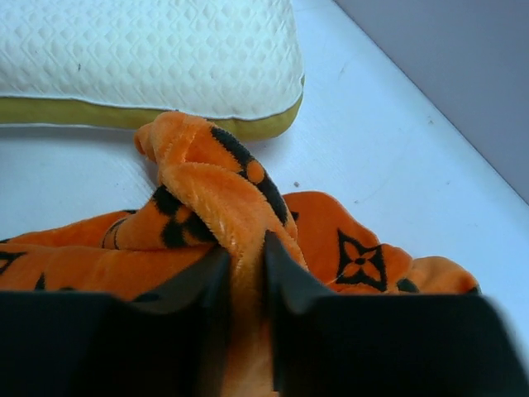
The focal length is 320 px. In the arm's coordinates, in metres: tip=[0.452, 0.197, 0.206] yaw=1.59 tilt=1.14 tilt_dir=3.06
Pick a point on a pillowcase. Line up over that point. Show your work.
Pillowcase: at (215, 198)
Spot straight below the gripper: (251, 239)
Offset right in the image ~ -0.018 m
Offset up in the image ~ 0.012 m
Image right, in the arm's axes = (cos(yaw), sin(yaw)) = (cos(1.59), sin(1.59)) = (-0.019, 1.000)
Image up, in the arm's axes = (-sin(yaw), cos(yaw)) = (-1.000, -0.019)
Move = offset right * image right + offset up * image up = -0.018 * (-0.019, 1.000) + 0.012 * (-1.000, -0.019) = (-0.012, -0.018) m
Goal = tip + move = (0.452, 0.197) + (-0.012, -0.018) = (0.440, 0.179) m
Length of the move = sqrt((-0.012)**2 + (-0.018)**2) = 0.022 m
Lined up to begin with (within 0.02 m)? 0.022 >= 0.02, so no
